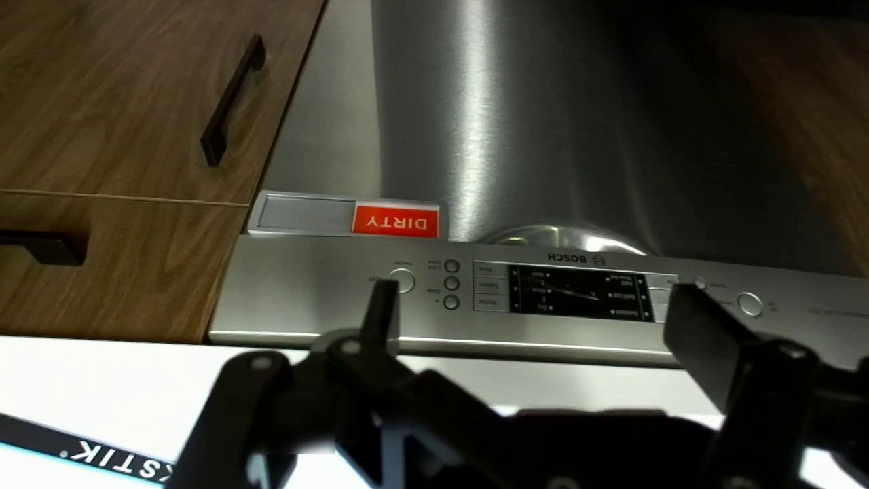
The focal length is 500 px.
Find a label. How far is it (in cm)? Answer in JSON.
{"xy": [387, 219], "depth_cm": 45.6}
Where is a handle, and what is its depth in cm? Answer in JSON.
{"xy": [212, 140], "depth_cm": 50.1}
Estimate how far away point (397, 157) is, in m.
0.52
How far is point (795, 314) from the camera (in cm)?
43.0
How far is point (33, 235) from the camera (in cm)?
41.0
